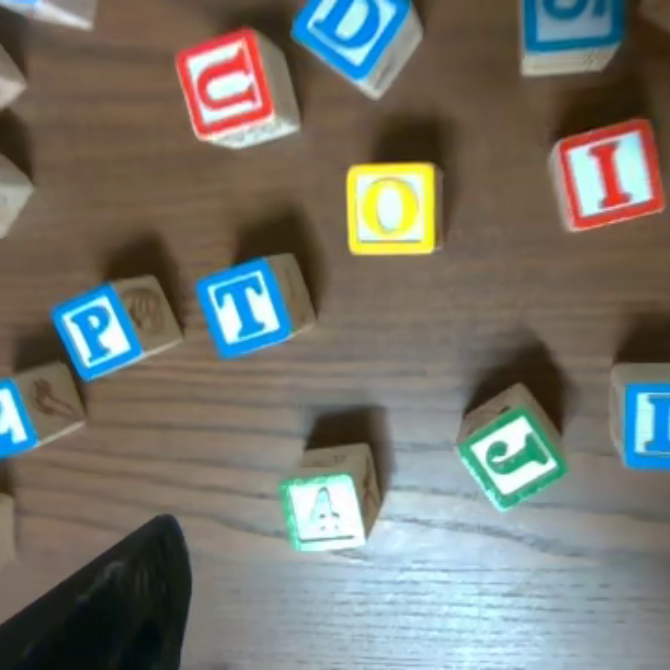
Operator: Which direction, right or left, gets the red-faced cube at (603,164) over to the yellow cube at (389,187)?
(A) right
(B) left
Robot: B
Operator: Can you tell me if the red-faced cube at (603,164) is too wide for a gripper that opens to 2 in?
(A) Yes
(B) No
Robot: B
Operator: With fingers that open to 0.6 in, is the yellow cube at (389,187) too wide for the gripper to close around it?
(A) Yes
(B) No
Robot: A
